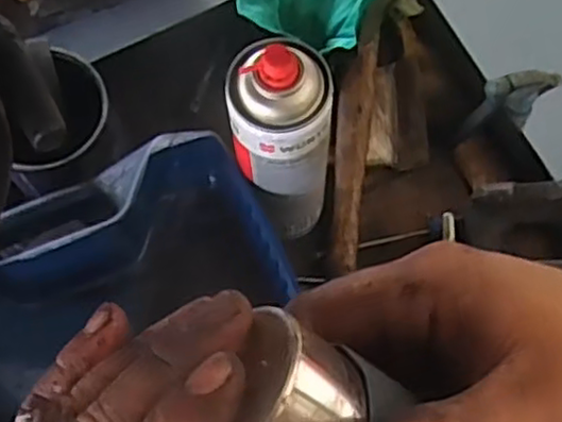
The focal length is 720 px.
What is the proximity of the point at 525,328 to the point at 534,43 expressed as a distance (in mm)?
1564

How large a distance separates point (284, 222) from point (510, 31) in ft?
4.122

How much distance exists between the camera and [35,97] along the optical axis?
10.80 inches

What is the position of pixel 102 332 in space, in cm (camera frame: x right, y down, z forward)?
(-5.0, 3.4, 20.0)

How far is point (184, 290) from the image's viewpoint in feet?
2.304

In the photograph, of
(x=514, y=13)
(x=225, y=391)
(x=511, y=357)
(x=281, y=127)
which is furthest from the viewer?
(x=514, y=13)

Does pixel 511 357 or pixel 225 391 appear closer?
pixel 225 391

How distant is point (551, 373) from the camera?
0.178m

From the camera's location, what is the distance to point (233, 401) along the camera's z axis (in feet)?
0.531

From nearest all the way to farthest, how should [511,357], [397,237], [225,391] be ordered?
[225,391] → [511,357] → [397,237]

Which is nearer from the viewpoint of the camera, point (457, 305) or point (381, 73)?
point (457, 305)

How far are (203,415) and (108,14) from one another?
1.541 m

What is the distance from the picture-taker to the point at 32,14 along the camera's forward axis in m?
1.581

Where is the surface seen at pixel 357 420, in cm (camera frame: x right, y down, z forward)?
(1.8, 5.0, 17.0)

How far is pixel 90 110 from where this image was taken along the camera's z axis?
0.557 m

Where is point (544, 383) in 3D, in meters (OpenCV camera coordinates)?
(0.066, 0.043, 0.177)

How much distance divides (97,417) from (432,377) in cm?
9.0

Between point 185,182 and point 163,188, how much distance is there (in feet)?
0.062

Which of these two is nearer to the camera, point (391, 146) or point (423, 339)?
point (423, 339)

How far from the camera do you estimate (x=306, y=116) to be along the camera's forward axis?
0.443 metres

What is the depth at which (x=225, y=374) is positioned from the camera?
0.164 m

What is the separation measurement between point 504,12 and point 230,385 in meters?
1.677

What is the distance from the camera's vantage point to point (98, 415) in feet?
0.555
